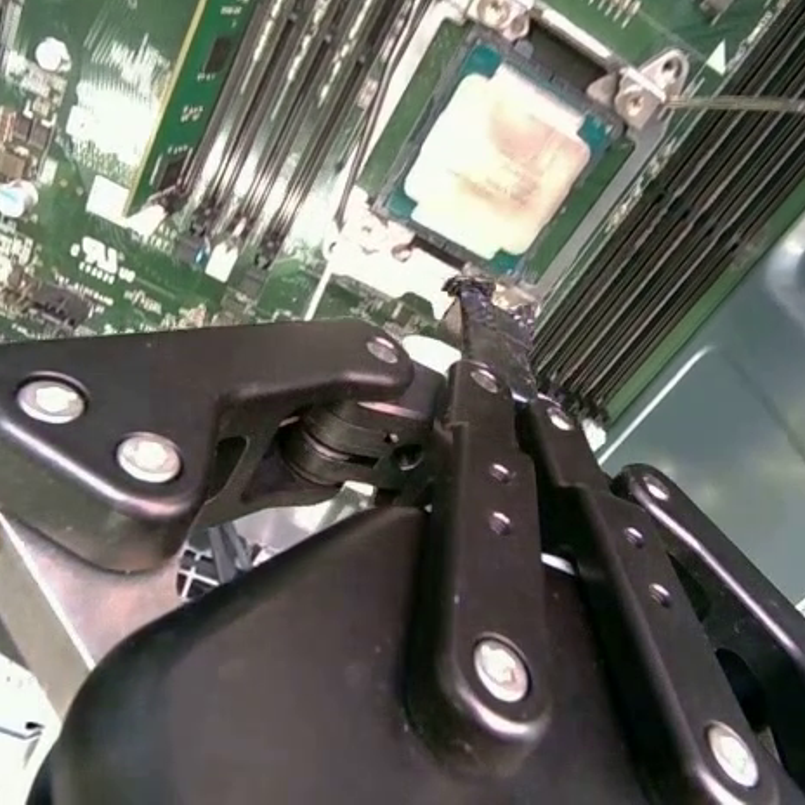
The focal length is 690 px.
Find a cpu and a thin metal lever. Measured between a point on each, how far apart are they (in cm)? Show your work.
Cpu: at (493, 136), depth ≈ 19.2 cm
Thin metal lever: at (774, 104), depth ≈ 15.0 cm
Offset across the image ≈ 5.8 cm
Depth offset = 19.2 − 15.0 = 4.2 cm
Total distance = √(offset across the image² + depth offset²) = √(5.8² + 4.2²) = 7.2 cm
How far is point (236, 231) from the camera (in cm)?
20.6
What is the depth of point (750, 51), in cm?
18.7
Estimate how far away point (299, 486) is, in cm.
10.8
